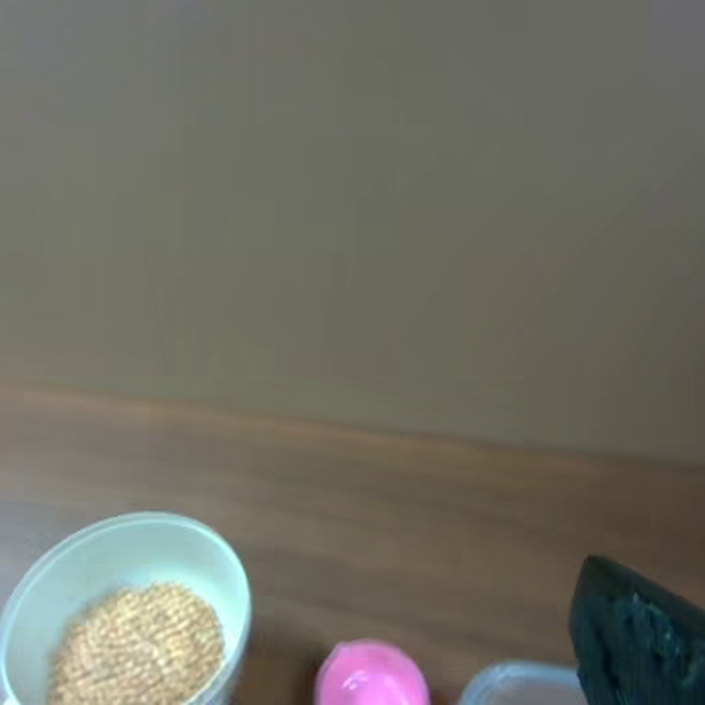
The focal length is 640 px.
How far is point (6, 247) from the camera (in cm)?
70.9
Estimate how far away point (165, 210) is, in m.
0.62
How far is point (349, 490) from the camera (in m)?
0.63
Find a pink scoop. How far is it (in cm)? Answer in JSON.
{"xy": [367, 674], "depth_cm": 45.0}
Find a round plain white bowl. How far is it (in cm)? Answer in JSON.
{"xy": [149, 547], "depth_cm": 50.1}
